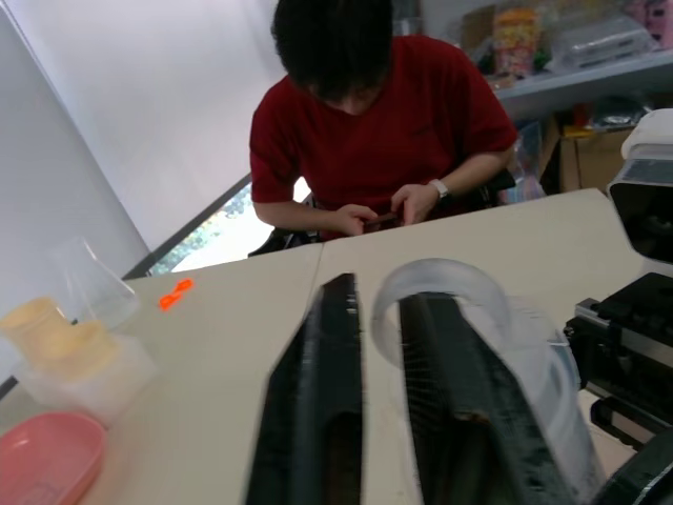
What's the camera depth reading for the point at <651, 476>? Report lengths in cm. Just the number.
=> 10.5
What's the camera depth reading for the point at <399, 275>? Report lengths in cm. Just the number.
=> 10.1
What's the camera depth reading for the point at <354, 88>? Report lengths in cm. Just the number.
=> 73.0
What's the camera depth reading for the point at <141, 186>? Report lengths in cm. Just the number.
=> 94.2
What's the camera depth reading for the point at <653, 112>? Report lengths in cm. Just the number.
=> 13.9
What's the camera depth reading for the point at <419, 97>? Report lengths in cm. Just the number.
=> 86.9
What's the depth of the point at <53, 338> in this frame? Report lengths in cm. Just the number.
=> 41.3
